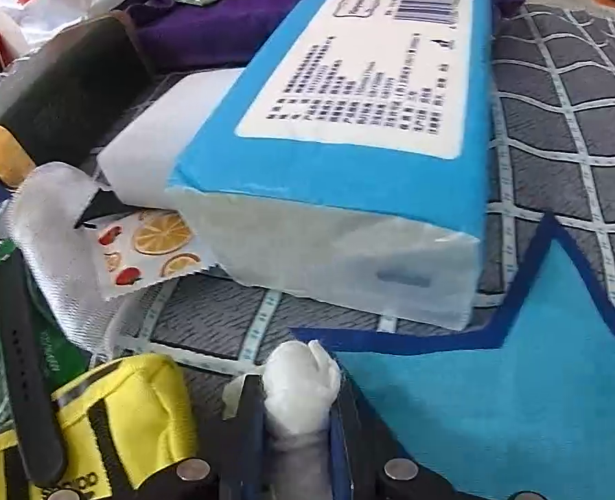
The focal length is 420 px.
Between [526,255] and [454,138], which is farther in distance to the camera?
[526,255]

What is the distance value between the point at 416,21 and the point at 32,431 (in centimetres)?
20.5

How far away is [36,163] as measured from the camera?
0.663 ft

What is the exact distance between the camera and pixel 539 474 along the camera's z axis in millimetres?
95

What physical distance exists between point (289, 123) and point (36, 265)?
135mm

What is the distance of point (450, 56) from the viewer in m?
0.125

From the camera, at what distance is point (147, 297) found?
16.0 centimetres

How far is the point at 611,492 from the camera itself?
8.4 cm

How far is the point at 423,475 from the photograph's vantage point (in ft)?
0.237

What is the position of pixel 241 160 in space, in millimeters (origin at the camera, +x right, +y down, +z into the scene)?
(-18, -25, 114)

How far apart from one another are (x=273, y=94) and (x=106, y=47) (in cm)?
17.5

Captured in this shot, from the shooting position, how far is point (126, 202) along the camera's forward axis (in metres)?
0.182

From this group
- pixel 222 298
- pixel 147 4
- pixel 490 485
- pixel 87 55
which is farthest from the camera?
pixel 147 4

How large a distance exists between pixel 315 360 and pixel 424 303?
37 millimetres

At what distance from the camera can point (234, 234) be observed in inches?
4.92

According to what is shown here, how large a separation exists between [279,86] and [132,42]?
18.4 centimetres

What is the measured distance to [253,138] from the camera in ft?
0.385

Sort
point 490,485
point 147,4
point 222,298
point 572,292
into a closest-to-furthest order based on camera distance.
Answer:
point 490,485, point 572,292, point 222,298, point 147,4

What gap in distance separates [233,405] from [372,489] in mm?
62

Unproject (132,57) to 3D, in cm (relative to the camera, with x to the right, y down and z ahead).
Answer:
(-11.9, -13.5, 25.2)

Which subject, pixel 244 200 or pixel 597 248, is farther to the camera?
pixel 597 248

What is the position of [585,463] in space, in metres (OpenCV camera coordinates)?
(0.082, 0.060, 0.092)

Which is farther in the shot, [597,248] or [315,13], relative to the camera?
[315,13]
